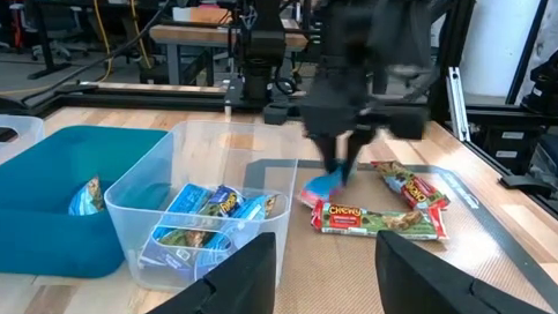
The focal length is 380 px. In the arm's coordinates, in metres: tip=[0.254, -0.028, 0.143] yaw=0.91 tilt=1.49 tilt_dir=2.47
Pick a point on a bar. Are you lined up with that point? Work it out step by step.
Bar: pixel (326, 184)
Spot straight below the gripper: below the image
Offset right in the image: about 0.034 m
Offset up in the image: about 0.314 m
Image right, in the arm's axes = (cos(yaw), sin(yaw)) = (cos(0.91), sin(0.91)) = (0.614, 0.790)
Image up, in the arm's axes = (-sin(yaw), cos(yaw)) = (-0.790, 0.614)
Move = offset right * image right + offset up * image up = 0.034 * (0.614, 0.790) + 0.314 * (-0.790, 0.614) = (-0.227, 0.220) m
New position = tip + move = (0.254, -0.028) + (-0.227, 0.220) = (0.027, 0.192) m
Distance to move = sqrt((-0.227)^2 + 0.220^2) = 0.316 m
Lined up (within 0.02 m)? 0.316 >= 0.02, so no
